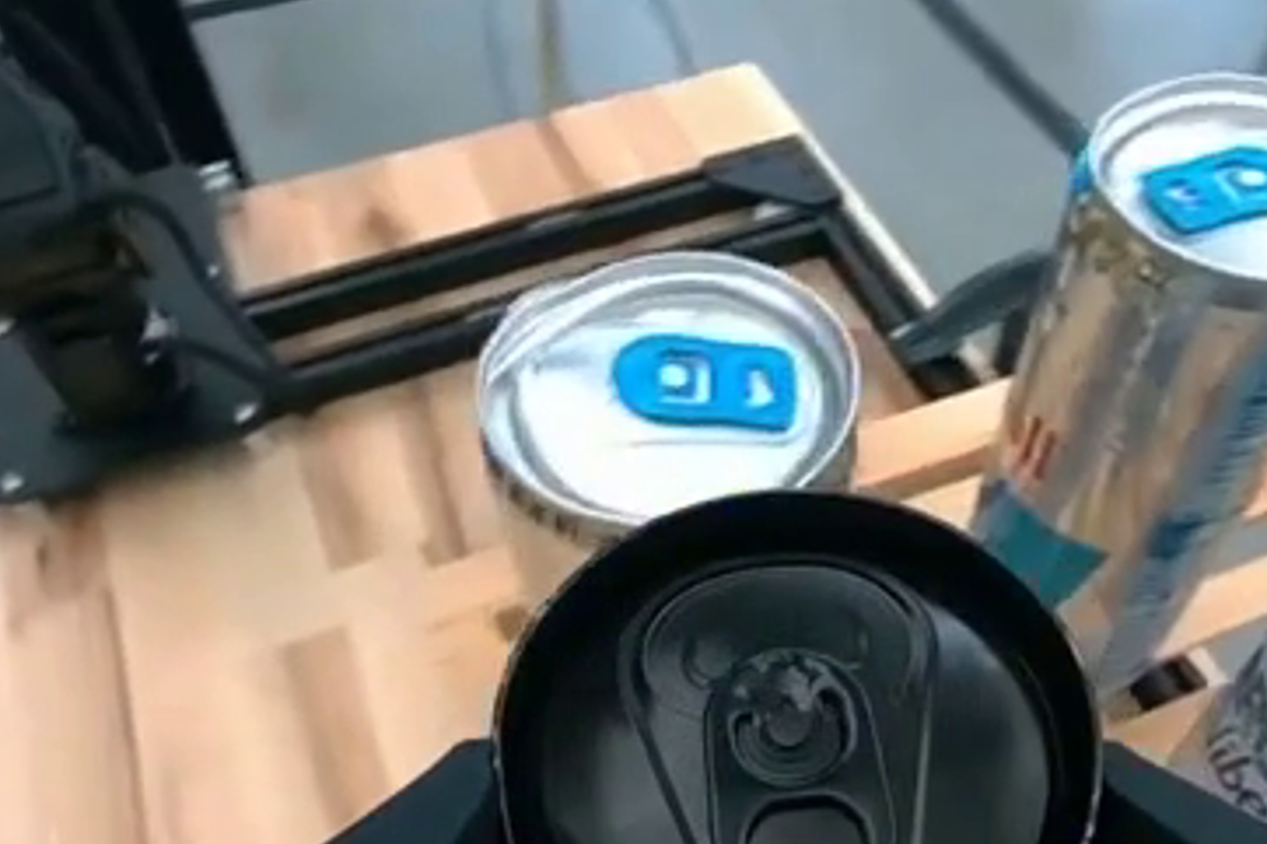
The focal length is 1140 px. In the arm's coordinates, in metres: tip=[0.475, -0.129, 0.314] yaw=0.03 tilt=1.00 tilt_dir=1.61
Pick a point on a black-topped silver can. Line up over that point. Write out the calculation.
Black-topped silver can: at (792, 779)
Spot straight below the gripper: (800, 783)
Gap right in the image ≈ -0.002 m
Gap up in the image ≈ -0.006 m
Image right, in the arm's axes = (cos(yaw), sin(yaw)) = (cos(0.03), sin(0.03)) = (1.000, 0.030)
Image up, in the arm's axes = (-sin(yaw), cos(yaw)) = (-0.030, 1.000)
Move = gap right × image right + gap up × image up = -0.002 × (1.000, 0.030) + (-0.006) × (-0.030, 1.000) = (-0.002, -0.006) m
Goal = tip + move = (0.475, -0.129) + (-0.002, -0.006) = (0.473, -0.135) m
Distance to move = √((-0.002)² + (-0.006)²) = 0.006 m
Lined up before moving (within 0.02 m)? 0.006 < 0.02, so yes
